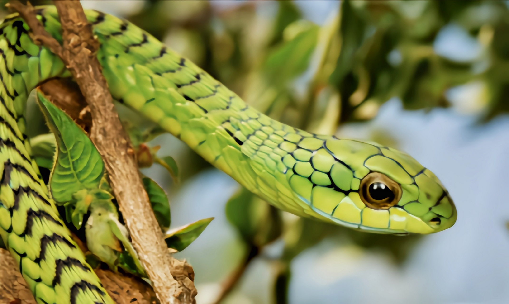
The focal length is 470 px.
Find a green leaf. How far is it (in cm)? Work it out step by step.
Pixel: (70, 154)
Edge pixels: (39, 92), (81, 189)
Span in the image = √((81 − 39)² + (189 − 92)²) = 106 px
True span ≈ 2.3 cm
Depth = focal length × true span ÷ span in the image = 470 × 2.3 ÷ 106 = 10.2 cm
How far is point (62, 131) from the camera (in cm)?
9.8
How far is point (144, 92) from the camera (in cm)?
11.1
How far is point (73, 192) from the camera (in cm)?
10.3
